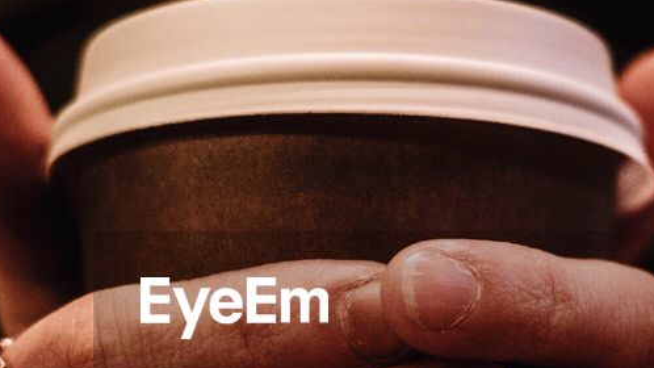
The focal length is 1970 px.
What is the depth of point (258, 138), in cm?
28.4
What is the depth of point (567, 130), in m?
0.295
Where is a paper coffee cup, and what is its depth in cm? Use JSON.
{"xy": [346, 188], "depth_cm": 28.3}
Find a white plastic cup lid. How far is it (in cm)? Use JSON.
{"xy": [356, 67], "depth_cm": 28.2}
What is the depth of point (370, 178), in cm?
28.3
